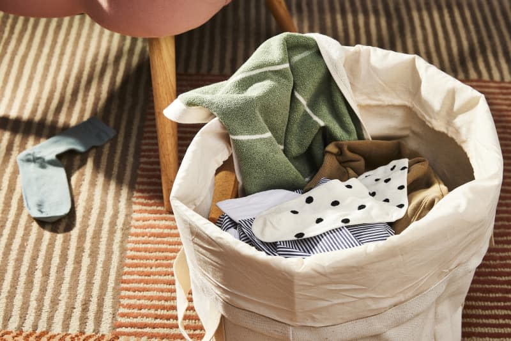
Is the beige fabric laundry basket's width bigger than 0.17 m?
yes

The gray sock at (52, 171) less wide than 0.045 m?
no

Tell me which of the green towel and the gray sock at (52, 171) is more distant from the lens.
the gray sock

